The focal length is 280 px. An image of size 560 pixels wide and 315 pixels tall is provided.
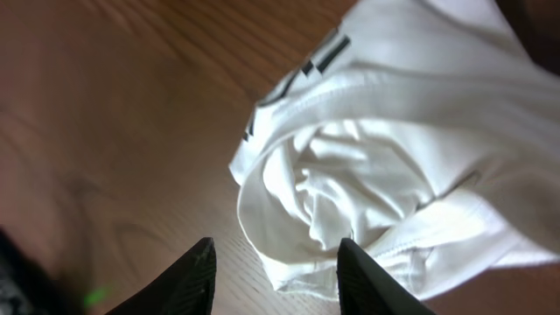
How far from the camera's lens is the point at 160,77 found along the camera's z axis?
29.7 centimetres

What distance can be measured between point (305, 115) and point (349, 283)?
10.7cm

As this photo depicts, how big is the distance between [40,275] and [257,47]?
0.466 m

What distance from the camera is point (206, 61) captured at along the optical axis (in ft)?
0.895

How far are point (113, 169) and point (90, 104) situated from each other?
86mm

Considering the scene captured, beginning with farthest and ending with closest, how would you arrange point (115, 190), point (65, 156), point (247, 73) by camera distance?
1. point (65, 156)
2. point (115, 190)
3. point (247, 73)

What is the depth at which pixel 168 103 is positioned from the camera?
0.969ft

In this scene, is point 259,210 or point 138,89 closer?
point 259,210

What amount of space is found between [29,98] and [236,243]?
37.1 centimetres

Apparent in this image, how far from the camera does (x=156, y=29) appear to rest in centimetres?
29.5

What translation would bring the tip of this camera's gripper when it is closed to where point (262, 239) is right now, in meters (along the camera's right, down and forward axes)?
(-0.009, 0.016, 0.080)

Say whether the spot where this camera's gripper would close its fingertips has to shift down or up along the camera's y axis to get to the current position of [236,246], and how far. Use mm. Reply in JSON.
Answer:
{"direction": "down", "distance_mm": 53}

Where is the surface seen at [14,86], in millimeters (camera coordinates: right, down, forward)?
(-381, -101, 408)

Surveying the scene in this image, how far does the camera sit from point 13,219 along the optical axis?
439 millimetres

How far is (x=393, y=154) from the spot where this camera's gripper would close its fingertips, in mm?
94

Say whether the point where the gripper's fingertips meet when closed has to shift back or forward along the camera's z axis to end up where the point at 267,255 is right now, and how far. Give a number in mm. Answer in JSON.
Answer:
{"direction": "forward", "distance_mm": 76}

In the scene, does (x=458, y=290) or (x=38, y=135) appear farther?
(x=38, y=135)

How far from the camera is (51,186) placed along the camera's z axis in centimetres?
39.2

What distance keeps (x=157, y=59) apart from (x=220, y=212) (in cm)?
17.3

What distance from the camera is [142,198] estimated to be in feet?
1.054

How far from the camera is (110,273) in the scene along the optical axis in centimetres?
35.5

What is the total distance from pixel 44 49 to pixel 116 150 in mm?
185

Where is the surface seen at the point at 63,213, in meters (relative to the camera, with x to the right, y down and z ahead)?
(-0.293, 0.078, 0.384)

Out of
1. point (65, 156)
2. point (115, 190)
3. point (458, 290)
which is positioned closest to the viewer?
point (458, 290)

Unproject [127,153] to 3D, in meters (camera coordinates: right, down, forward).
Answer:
(-0.173, -0.003, 0.325)

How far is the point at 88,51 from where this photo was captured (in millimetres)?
339

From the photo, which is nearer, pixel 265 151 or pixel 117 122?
pixel 265 151
